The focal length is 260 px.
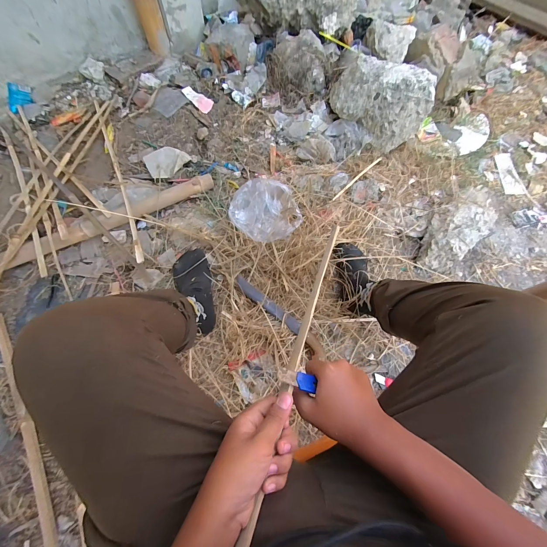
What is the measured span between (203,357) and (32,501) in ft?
1.458

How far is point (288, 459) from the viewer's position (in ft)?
0.946

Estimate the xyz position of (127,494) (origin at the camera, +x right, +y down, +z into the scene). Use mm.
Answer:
(-152, 231, 274)

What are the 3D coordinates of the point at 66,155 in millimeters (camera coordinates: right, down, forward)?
(-692, -393, 877)

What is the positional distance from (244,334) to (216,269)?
226mm

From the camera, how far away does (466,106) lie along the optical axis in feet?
3.385

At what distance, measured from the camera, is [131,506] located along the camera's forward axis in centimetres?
27.3

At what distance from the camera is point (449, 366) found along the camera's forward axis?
336 mm

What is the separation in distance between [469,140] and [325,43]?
67.6cm

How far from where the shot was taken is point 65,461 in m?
0.257

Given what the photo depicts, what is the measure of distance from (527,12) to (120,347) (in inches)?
81.24

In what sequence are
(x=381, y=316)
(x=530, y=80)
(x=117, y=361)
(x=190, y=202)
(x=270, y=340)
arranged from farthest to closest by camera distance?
(x=530, y=80) → (x=190, y=202) → (x=270, y=340) → (x=381, y=316) → (x=117, y=361)

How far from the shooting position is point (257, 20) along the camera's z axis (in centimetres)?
105.3

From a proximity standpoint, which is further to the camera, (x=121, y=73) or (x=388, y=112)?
(x=121, y=73)

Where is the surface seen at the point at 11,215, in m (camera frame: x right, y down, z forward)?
(-0.785, -0.175, 0.786)

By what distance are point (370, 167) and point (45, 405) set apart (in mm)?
1031

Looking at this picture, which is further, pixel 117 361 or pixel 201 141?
pixel 201 141

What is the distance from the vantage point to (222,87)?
1.069 m

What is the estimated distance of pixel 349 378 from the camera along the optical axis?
342 millimetres

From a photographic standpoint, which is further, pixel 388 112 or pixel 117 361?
pixel 388 112

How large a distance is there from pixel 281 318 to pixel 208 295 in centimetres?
20.4

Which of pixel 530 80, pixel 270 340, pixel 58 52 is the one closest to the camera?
pixel 270 340

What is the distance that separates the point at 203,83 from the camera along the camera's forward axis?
3.475 feet
